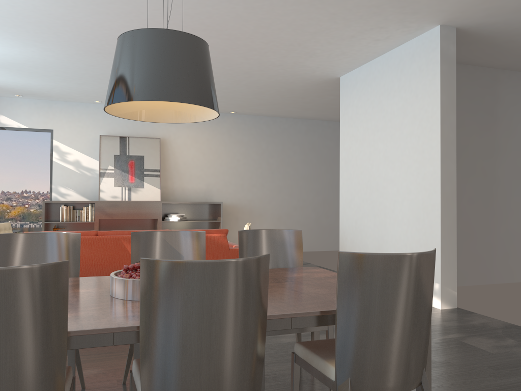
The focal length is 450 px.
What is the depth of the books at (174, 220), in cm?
923.5
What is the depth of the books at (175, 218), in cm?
923.6
